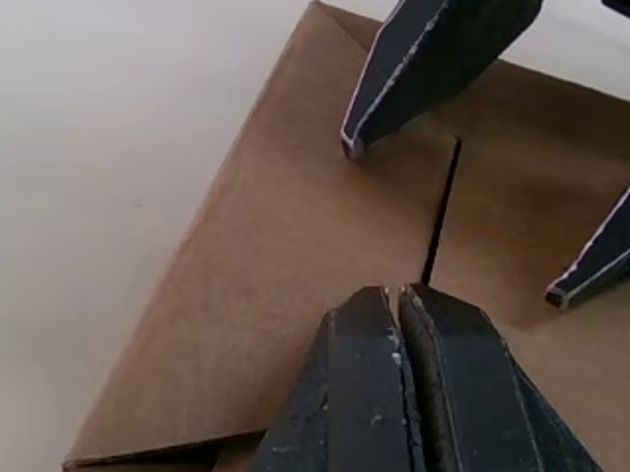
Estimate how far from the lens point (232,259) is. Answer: about 0.104 meters
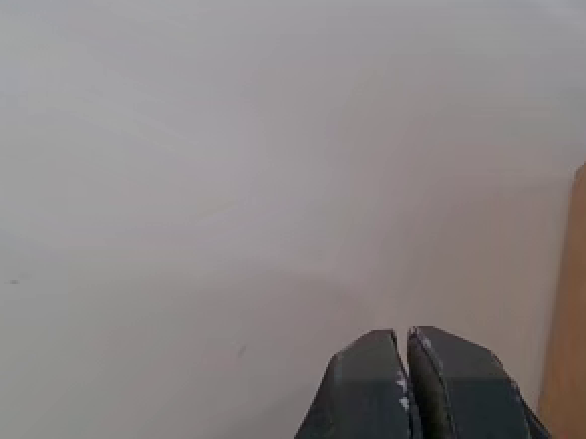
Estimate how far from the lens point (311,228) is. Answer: about 0.123 meters
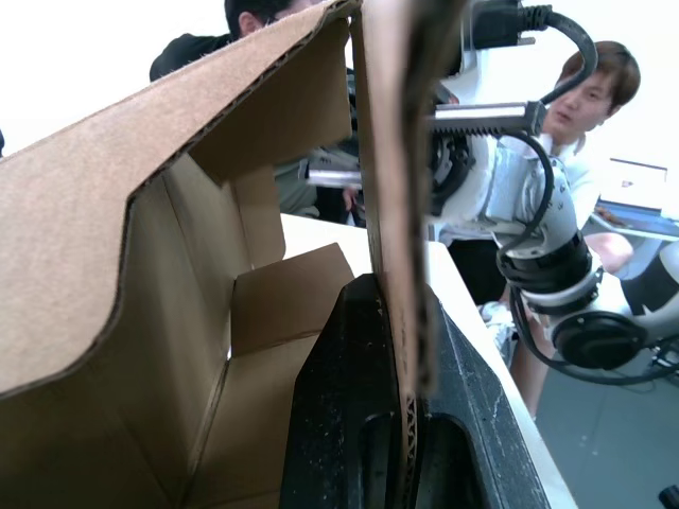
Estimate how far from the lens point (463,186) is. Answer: about 0.229 meters
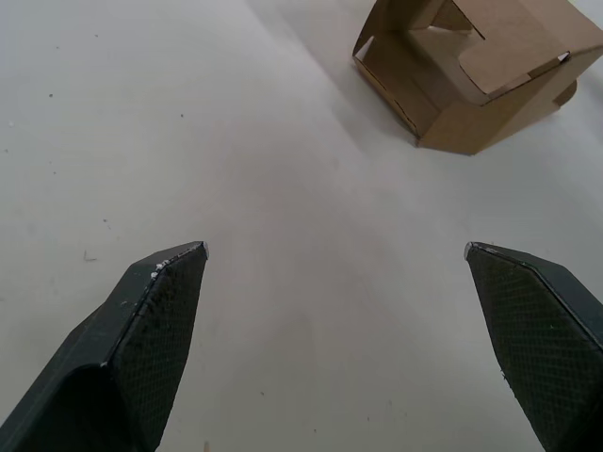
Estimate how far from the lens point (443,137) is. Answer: about 0.182 meters
